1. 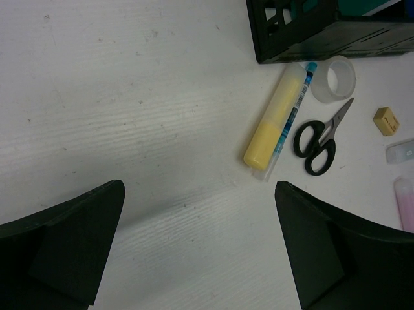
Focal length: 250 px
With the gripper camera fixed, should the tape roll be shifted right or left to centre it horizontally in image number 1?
Left.
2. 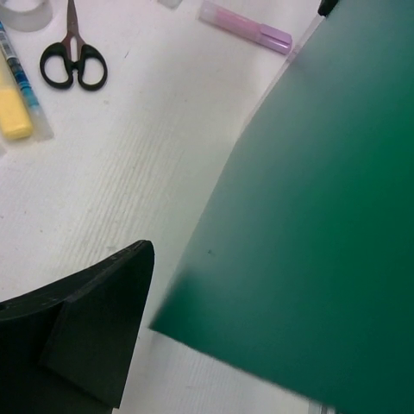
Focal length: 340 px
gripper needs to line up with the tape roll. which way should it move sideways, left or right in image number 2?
Left.
